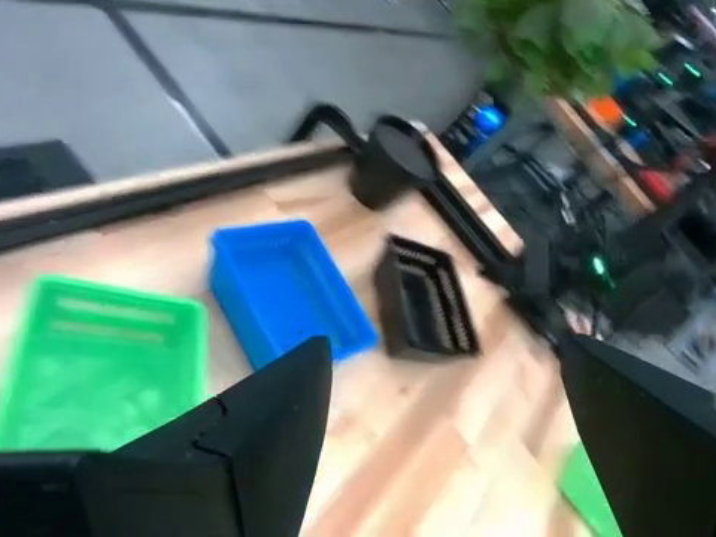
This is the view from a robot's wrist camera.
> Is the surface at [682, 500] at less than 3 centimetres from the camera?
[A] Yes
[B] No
[B] No
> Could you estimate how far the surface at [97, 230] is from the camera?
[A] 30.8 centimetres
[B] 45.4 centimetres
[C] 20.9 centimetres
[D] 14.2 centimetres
[B] 45.4 centimetres
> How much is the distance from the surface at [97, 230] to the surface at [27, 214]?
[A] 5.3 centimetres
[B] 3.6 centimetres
[A] 5.3 centimetres
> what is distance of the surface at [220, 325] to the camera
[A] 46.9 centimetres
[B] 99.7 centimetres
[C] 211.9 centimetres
[A] 46.9 centimetres
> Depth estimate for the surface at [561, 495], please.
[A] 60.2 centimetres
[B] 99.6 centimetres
[A] 60.2 centimetres
